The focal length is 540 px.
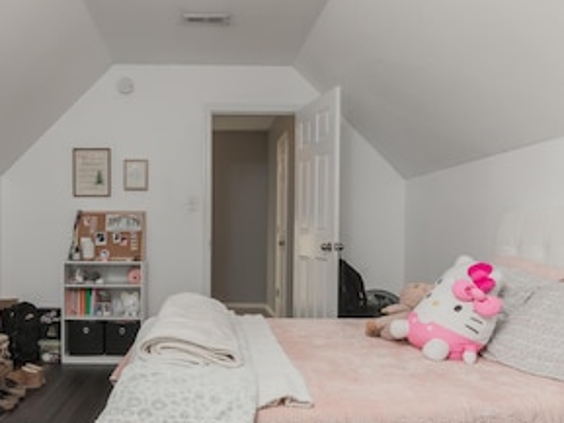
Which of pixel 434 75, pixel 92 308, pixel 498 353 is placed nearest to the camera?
pixel 498 353

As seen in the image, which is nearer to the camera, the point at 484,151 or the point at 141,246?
the point at 484,151

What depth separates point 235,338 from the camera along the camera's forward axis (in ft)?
6.34

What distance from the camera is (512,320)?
7.09ft

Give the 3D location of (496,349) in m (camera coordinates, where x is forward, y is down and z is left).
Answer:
(2.09, 0.51, -0.76)

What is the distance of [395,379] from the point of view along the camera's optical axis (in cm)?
176

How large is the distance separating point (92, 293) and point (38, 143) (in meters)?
1.29

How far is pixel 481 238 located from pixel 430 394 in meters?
1.98

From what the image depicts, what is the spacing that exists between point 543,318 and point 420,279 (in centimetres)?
214

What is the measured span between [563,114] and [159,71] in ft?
9.25

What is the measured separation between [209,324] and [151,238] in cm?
244

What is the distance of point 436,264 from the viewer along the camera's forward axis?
12.9 ft

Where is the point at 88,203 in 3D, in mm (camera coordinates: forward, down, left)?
(4157, -59, 1554)

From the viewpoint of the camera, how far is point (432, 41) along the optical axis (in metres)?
2.81

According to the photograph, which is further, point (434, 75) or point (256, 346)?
point (434, 75)

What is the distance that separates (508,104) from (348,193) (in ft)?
5.84

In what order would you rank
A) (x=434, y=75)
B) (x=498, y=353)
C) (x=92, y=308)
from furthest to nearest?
(x=92, y=308)
(x=434, y=75)
(x=498, y=353)

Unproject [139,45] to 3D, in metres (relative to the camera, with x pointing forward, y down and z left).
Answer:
(3.80, -1.17, 1.03)

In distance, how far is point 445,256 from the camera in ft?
12.5

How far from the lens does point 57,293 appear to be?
413 centimetres

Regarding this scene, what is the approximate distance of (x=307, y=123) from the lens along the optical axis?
401 cm

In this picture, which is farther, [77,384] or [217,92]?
[217,92]

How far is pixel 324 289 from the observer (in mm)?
3521
